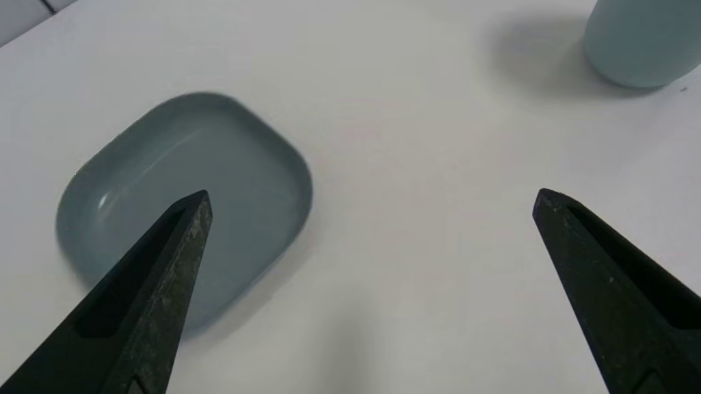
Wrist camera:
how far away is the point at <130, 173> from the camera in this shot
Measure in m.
0.274 m
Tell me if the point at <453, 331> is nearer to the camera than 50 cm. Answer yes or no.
Yes
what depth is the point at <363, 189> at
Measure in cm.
26.4 cm
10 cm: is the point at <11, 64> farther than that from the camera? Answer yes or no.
Yes
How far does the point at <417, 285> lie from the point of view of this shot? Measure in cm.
23.5 cm
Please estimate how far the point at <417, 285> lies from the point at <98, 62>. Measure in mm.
290 mm
